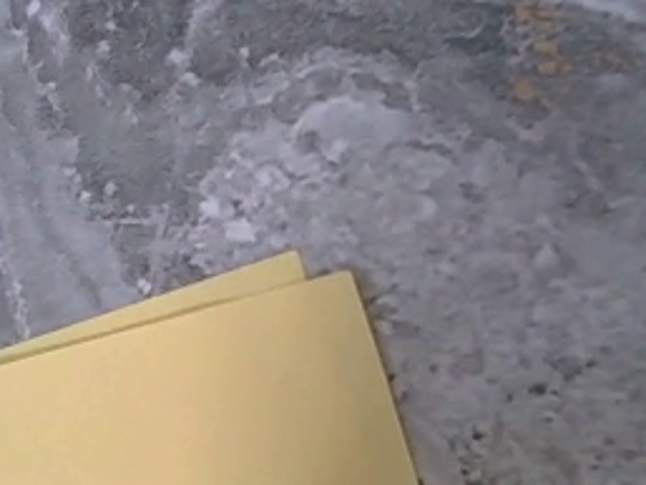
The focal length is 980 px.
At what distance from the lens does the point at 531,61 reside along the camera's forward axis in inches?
2.98

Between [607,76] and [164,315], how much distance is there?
4.6 cm

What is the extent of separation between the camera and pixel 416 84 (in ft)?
0.263

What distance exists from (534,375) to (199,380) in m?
0.033

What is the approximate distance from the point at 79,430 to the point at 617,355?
5.7cm

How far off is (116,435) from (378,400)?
31 millimetres

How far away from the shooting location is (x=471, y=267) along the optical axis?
0.080 meters

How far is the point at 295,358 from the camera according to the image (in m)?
0.089

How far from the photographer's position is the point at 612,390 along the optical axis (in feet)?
0.249

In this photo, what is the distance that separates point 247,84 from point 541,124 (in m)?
0.026

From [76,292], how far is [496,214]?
45 millimetres

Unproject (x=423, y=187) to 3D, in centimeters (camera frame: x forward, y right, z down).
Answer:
(8.1, 0.8, -0.4)

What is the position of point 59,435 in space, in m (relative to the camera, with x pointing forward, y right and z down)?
(0.104, -0.029, 0.021)

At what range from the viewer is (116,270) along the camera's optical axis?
0.097 meters

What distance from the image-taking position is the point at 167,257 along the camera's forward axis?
9.4 centimetres

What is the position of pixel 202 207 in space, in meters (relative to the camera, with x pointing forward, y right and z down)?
(0.091, -0.011, -0.003)

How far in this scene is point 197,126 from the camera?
9.1 centimetres

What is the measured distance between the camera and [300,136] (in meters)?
0.086
